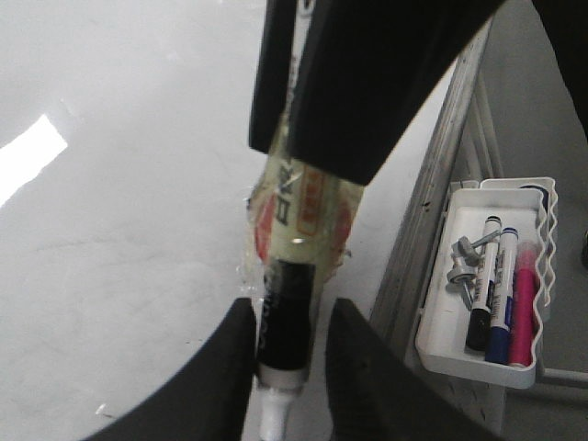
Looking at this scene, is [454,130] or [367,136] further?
[454,130]

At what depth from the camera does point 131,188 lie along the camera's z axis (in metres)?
0.212

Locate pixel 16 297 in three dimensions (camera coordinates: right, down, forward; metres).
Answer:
(-0.103, 0.035, 0.169)

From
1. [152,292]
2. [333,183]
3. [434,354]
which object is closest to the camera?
[333,183]

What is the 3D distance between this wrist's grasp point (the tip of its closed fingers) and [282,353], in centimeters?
0.7

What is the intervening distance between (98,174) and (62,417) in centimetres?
10.2

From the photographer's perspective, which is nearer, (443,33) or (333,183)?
(443,33)

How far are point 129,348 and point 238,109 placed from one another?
0.483 feet

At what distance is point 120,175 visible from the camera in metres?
0.213

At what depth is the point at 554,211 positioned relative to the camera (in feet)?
1.595

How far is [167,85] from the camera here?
0.255 meters

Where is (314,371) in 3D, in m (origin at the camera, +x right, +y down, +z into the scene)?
(0.009, 0.075, 0.201)

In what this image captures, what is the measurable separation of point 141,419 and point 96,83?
0.210 metres

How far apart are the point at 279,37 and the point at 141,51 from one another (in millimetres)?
179

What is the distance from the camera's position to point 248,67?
0.292m

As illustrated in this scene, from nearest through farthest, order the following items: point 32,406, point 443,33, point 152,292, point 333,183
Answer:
point 443,33, point 333,183, point 32,406, point 152,292

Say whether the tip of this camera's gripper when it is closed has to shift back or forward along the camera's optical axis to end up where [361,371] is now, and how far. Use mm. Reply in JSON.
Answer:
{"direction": "back", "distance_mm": 20}

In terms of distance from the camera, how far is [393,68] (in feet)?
0.309

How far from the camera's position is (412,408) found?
0.231 ft

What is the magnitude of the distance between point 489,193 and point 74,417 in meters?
0.468

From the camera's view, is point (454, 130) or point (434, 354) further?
point (434, 354)

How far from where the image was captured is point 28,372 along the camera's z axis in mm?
159

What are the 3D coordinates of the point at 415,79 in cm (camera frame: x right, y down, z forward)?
(2.5, -2.6, 9.5)

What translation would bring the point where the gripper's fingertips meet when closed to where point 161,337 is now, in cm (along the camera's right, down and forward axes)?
(-5.3, 2.1, 6.6)

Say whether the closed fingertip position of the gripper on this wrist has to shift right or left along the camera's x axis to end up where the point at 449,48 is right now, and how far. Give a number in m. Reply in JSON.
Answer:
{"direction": "right", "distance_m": 0.032}

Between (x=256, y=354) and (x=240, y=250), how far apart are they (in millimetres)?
99

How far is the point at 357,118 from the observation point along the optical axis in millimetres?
99
